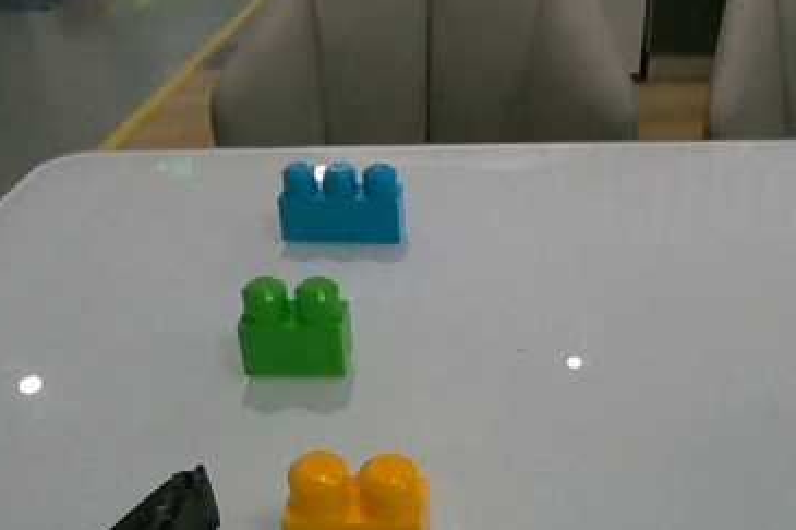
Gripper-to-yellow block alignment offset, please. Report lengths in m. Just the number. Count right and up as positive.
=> (-0.06, -0.22)
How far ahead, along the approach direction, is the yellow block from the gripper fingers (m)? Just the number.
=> 0.20
